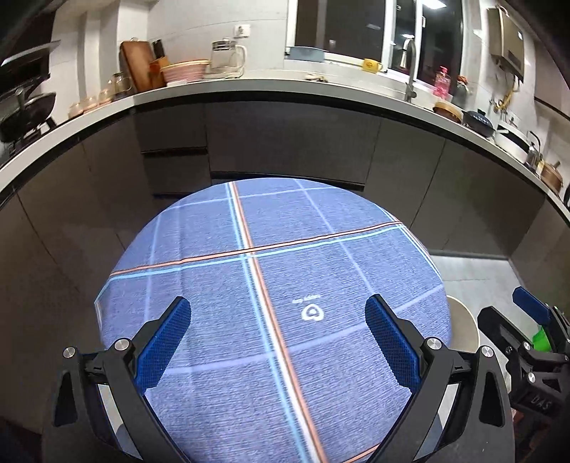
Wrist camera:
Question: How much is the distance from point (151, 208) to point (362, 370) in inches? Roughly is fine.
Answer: 45

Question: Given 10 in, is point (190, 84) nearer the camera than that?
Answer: no

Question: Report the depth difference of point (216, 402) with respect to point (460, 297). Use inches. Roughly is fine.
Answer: -29

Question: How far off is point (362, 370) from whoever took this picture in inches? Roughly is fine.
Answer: 8

